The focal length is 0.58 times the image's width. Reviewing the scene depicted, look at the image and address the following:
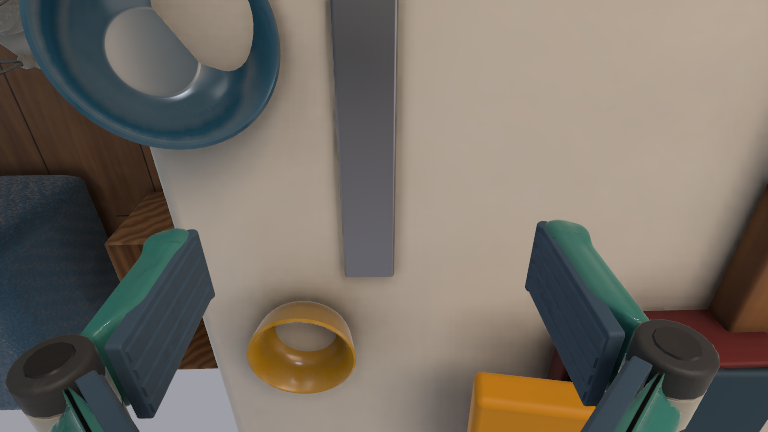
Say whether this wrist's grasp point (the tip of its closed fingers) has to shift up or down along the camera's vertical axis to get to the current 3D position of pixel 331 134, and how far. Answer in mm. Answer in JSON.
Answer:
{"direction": "up", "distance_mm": 54}

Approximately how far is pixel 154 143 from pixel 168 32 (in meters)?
0.064

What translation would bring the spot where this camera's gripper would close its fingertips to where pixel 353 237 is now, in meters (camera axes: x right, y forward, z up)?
(-0.013, 0.122, 0.000)

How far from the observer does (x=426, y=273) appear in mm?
279

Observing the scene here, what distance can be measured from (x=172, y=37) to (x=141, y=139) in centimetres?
6.3

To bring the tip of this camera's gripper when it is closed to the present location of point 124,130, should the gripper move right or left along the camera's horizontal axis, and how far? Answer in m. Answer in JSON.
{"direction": "left", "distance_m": 0.090}

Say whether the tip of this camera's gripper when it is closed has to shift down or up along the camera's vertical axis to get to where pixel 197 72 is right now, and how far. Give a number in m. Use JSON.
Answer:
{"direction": "up", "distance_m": 0.079}

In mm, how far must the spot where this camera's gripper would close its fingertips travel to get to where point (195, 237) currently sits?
50

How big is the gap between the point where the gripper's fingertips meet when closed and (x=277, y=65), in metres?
0.108

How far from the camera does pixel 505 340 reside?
311 mm

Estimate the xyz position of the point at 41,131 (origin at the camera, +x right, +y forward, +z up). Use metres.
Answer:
(-0.918, 1.210, 0.226)

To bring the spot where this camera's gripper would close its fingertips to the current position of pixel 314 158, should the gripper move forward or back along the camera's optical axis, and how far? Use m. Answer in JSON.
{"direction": "forward", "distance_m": 0.101}

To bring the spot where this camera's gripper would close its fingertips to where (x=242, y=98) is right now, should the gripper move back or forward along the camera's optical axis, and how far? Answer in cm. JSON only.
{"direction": "forward", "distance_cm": 7.0}

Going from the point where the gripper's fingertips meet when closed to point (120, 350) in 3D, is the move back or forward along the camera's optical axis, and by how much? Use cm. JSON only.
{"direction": "back", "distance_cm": 4.4}

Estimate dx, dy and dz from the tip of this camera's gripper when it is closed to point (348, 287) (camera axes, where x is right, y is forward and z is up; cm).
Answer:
(-1.8, 14.8, -3.3)

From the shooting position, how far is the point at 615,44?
210 millimetres

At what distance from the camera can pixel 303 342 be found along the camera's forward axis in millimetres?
308

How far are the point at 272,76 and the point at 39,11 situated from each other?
0.082 m

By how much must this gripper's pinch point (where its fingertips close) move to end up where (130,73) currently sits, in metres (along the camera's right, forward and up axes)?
(-0.105, 0.058, 0.074)

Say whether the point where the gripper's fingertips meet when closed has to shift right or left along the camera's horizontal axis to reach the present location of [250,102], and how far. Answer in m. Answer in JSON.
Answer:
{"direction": "left", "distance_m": 0.055}
